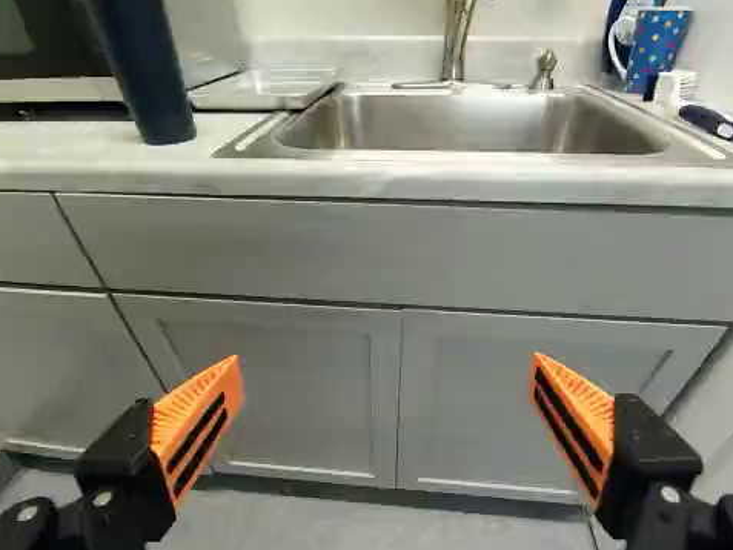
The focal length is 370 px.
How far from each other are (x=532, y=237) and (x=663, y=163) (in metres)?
0.16

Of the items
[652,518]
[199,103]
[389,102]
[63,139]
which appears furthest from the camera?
[389,102]

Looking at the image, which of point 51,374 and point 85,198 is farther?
point 51,374

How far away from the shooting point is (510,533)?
2.569 feet

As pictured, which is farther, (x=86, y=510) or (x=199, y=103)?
(x=199, y=103)

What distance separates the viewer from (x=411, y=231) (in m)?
0.44

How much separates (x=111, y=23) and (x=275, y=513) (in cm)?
93.8

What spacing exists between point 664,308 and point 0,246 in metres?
0.93

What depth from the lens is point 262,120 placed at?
1.971 feet

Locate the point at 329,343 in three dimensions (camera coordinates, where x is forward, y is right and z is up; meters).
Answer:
(0.576, -0.057, -0.109)

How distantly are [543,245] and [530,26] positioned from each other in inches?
24.91

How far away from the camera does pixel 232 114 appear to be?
2.099 feet

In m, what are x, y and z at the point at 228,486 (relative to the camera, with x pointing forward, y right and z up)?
(0.897, -0.338, -0.520)

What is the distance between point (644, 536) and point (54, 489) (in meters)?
1.26

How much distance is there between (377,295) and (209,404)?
0.37 meters

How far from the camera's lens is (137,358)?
2.155 feet

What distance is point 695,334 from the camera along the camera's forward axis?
0.48 m

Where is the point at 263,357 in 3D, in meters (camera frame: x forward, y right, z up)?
(0.615, -0.170, -0.138)

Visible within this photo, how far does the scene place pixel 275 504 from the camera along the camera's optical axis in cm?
85.9

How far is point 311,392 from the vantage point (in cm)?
65.8

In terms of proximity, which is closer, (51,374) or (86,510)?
(86,510)

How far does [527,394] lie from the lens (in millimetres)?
591

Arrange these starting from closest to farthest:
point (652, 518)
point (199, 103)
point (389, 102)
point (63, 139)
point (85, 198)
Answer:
point (652, 518) → point (85, 198) → point (63, 139) → point (199, 103) → point (389, 102)
